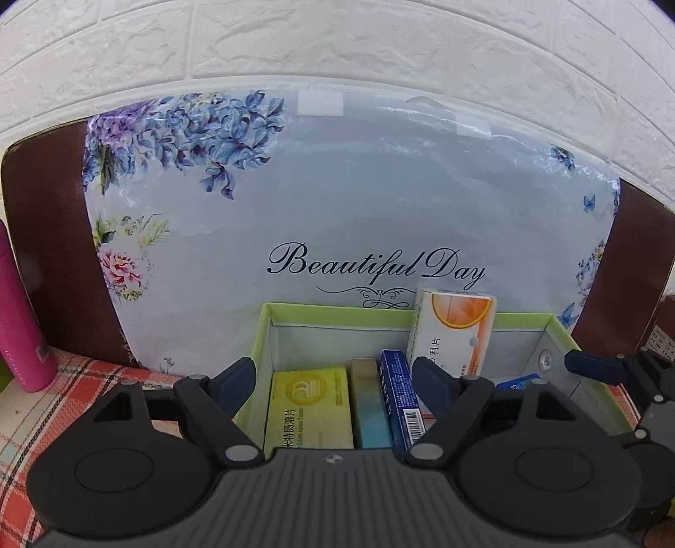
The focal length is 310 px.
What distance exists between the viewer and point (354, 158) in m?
0.193

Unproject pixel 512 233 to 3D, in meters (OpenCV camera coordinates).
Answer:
(0.145, -0.042, 0.221)

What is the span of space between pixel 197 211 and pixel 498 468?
0.725 ft

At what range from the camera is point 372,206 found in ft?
0.688

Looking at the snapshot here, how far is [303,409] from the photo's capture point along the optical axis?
0.704 ft

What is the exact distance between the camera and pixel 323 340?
0.851ft

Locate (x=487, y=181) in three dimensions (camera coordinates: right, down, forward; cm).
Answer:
(11.3, -7.6, 20.2)

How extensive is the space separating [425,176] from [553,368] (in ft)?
0.725

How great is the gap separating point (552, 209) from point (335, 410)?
23.9 centimetres

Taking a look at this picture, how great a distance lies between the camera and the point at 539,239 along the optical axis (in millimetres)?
224

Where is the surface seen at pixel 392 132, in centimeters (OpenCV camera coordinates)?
(3.9, -10.0, 18.6)

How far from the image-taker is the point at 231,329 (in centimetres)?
25.9

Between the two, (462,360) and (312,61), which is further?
(462,360)

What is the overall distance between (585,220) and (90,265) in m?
0.455

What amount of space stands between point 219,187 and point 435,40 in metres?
0.192

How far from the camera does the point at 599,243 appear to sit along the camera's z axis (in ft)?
0.746

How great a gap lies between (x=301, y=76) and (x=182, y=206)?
0.126 metres

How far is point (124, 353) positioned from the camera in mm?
275

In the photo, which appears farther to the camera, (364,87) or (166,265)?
(166,265)

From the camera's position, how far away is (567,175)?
0.643 feet

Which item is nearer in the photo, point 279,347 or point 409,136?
point 409,136
